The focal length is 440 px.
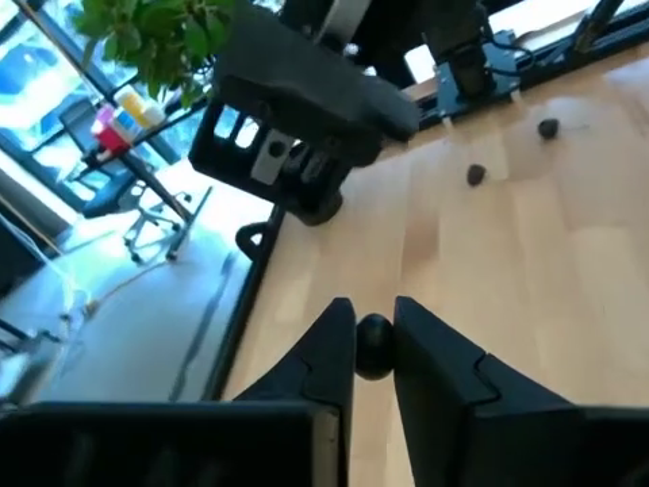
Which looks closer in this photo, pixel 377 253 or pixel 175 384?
pixel 377 253

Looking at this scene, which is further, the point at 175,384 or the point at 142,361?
the point at 142,361

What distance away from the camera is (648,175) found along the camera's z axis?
0.450 m

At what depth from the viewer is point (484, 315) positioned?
44.3 cm

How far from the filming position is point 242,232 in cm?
77.3

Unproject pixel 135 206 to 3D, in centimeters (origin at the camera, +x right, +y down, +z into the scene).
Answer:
(-152.1, -29.9, 352.7)

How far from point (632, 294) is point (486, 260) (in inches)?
5.70

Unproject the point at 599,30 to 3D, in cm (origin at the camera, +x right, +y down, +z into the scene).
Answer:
(37.5, -29.0, 59.3)

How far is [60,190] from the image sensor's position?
4430 millimetres

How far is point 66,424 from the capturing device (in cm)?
3.4

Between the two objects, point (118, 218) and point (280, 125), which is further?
point (118, 218)

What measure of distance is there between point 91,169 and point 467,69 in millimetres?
2665

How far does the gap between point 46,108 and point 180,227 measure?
1.862 metres

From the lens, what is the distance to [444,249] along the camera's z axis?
53.6 centimetres

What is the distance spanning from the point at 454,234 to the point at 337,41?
0.422 metres

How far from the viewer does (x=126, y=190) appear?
133.51 inches

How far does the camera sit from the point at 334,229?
2.276ft
